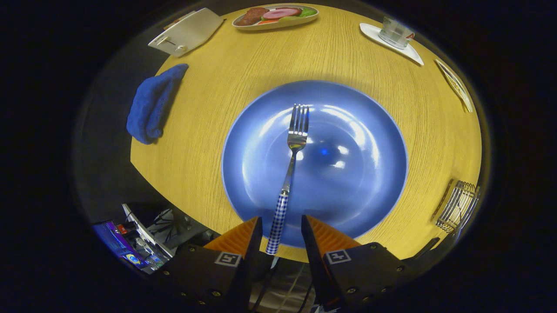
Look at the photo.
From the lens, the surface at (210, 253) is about 0.061 meters away.
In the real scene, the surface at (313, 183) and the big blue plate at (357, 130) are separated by 0.085 meters, point to point.
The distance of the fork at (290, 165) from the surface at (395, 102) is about 0.176 meters.
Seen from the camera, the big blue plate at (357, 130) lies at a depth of 0.140 meters.
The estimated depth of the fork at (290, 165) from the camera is 0.155 meters.
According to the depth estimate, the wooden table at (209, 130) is 0.193 meters from the camera.
